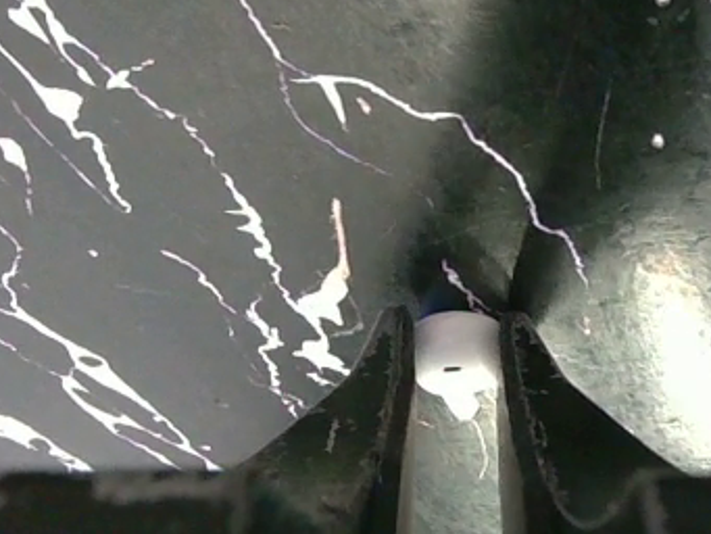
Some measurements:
far object the spot at [486, 491] vs the spot at [662, 130] = The spot at [486, 491].
the spot at [332, 432]/the spot at [113, 416] closer to camera = The spot at [332, 432].
the spot at [209, 284] camera range = 17.1 centimetres.
depth at the spot at [65, 341] = 20.8 centimetres.
viewer distance to the spot at [589, 36] = 10.3 centimetres.
